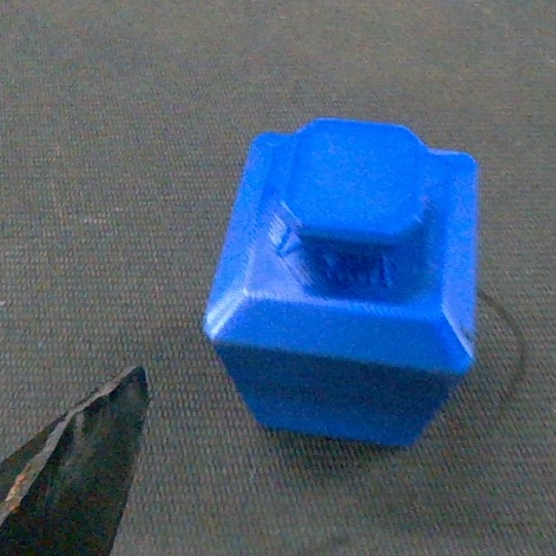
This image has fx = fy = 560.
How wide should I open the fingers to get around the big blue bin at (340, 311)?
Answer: About 4.6 cm, judging by the image.
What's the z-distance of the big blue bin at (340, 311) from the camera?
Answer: Estimated at 9.5 cm.
